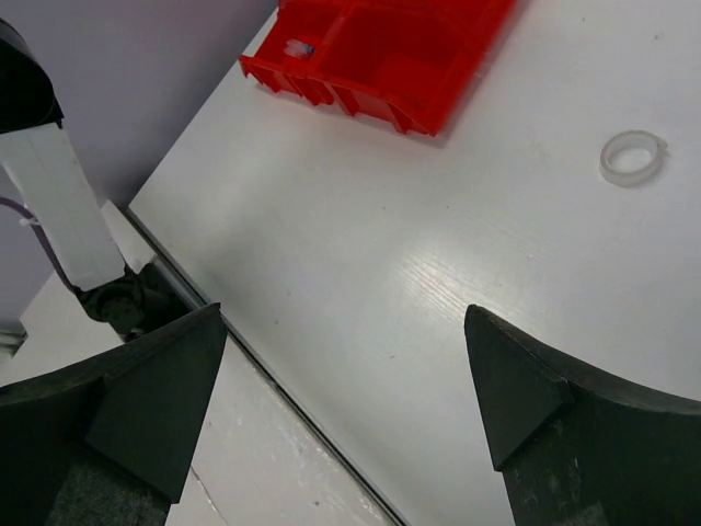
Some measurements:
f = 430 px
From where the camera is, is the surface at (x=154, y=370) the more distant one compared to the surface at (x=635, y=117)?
no
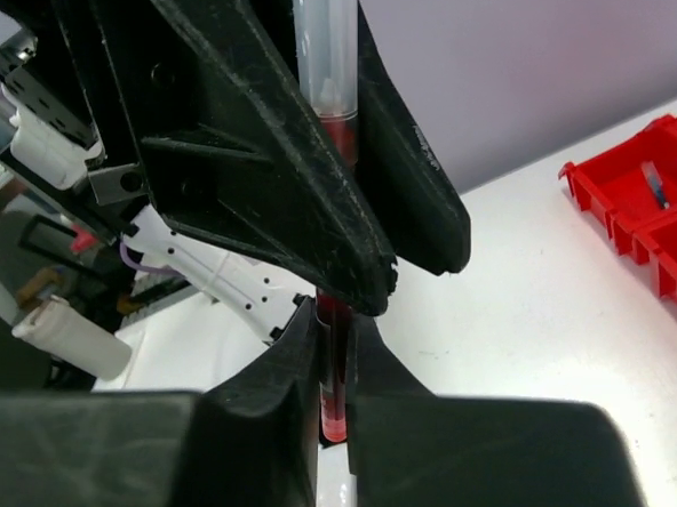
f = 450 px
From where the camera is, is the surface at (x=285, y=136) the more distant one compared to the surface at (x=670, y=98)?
no
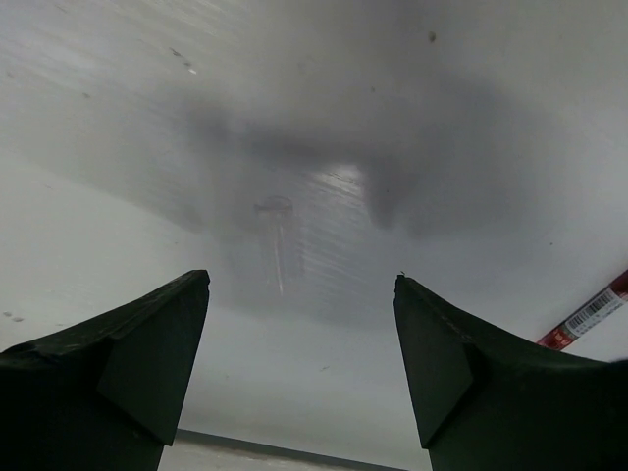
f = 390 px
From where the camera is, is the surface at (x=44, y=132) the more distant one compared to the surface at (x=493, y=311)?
no
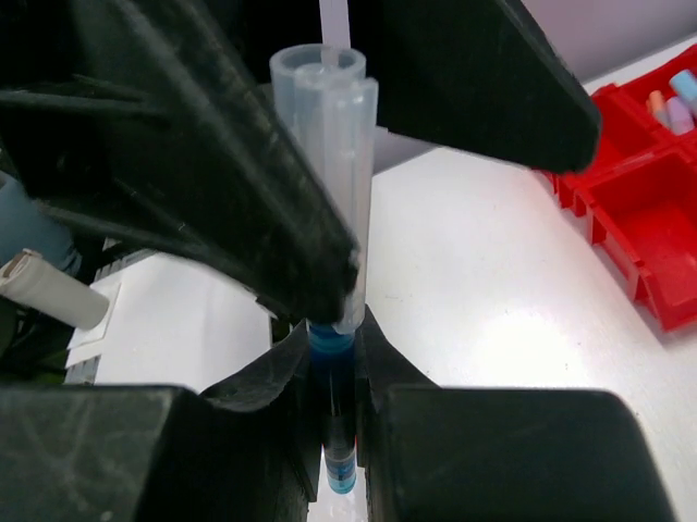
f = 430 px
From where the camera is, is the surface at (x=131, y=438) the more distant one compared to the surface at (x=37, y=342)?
no
